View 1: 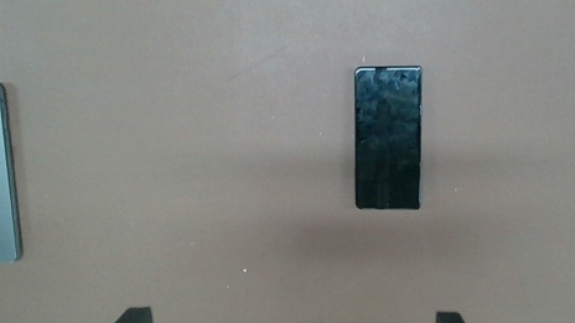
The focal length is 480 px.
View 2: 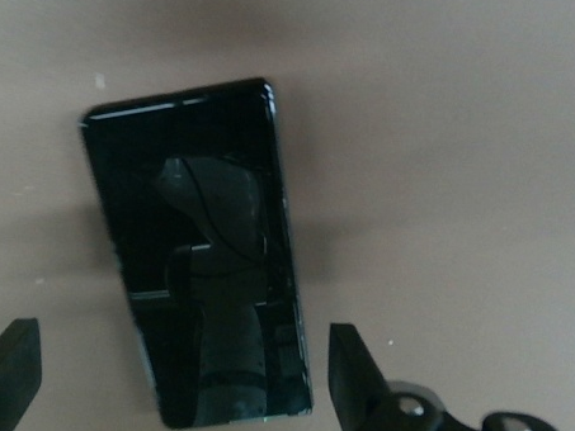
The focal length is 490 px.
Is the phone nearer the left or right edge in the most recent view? left
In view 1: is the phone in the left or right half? right
